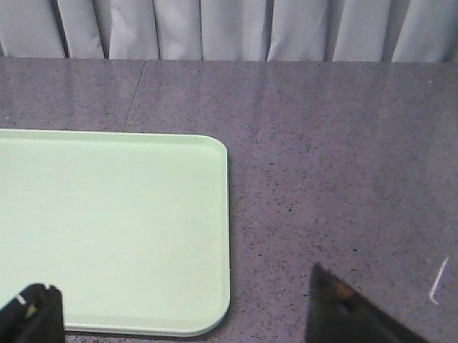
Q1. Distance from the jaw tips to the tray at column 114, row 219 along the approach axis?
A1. roughly 301 mm

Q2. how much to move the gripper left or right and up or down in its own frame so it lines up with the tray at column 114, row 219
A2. 61 mm to the left / 113 mm down

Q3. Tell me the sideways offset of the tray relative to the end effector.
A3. 61 mm to the left

